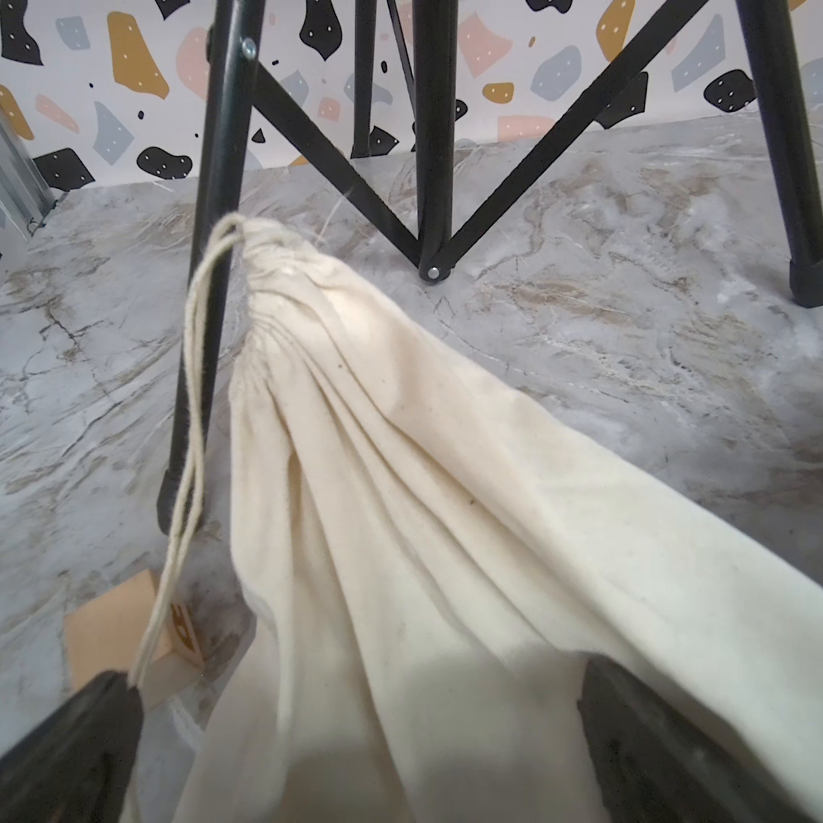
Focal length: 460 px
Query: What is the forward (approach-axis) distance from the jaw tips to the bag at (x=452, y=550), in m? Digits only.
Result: 0.018
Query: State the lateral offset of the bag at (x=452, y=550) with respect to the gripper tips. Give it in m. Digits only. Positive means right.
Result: 0.020
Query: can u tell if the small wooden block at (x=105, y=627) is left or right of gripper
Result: left
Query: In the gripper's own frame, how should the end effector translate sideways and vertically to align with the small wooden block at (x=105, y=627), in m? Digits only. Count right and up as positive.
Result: (-0.082, -0.033)
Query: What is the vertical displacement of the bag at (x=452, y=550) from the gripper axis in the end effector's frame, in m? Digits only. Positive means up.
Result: 0.019
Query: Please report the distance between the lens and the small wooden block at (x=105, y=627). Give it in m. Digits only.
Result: 0.149
